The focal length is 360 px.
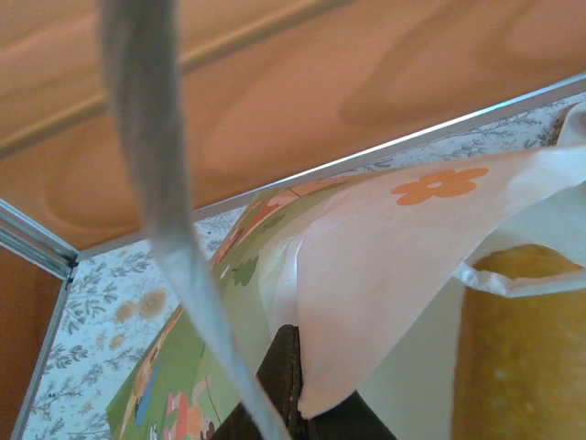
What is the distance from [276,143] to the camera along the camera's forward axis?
47.2 cm

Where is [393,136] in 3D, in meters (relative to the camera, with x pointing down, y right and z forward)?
(-0.112, 0.135, 0.482)

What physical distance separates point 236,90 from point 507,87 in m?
0.34

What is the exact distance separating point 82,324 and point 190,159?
0.26 m

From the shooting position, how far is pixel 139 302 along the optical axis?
44.8 centimetres

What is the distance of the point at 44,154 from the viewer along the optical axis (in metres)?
0.44

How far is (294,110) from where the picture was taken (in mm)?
440

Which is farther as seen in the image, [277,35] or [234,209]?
[234,209]

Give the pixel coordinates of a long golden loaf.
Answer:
(517, 348)

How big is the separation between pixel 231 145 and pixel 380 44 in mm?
216

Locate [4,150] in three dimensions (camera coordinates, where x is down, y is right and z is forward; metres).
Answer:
(-0.083, -0.354, 0.432)

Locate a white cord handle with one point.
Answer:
[156, 183]

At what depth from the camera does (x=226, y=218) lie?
1.584ft

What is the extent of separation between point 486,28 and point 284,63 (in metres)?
0.23

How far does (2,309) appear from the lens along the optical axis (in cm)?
48.2

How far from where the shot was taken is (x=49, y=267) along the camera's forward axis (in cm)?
56.0

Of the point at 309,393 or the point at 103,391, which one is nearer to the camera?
the point at 309,393

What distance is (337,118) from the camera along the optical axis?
1.493 ft

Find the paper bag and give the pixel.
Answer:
[385, 275]

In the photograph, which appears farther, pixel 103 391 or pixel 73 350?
pixel 73 350
